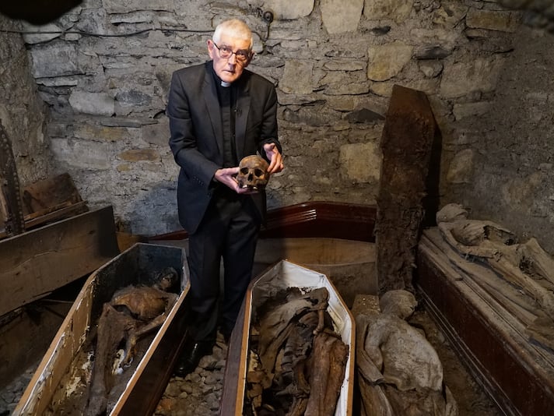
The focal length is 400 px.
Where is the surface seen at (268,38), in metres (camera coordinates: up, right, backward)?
(1.17, -0.06, -2.78)

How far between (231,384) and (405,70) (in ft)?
7.68

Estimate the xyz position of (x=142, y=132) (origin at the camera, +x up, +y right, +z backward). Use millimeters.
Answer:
(575, -1029, -3088)

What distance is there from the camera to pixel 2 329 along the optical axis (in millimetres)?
2206

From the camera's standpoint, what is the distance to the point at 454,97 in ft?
9.70

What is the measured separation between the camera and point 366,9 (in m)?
2.72

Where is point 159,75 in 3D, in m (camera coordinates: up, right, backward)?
(0.95, -0.84, -2.90)

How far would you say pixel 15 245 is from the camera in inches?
88.0

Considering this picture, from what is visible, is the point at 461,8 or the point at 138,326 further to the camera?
the point at 461,8

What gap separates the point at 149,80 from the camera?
2927 mm

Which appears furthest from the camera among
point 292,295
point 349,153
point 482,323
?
point 349,153

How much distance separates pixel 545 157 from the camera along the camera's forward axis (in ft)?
7.99

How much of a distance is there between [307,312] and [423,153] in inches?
52.1

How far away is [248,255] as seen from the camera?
2393 millimetres

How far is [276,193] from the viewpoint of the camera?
10.5ft

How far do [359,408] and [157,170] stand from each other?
7.30 feet

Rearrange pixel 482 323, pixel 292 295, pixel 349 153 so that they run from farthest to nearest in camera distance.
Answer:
pixel 349 153 → pixel 292 295 → pixel 482 323

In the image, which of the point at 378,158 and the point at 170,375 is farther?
the point at 378,158

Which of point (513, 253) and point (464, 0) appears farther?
point (464, 0)

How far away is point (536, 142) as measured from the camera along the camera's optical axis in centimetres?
251

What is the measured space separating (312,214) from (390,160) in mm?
744

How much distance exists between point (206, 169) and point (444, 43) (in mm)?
1973

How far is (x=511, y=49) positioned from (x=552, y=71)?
0.50 m
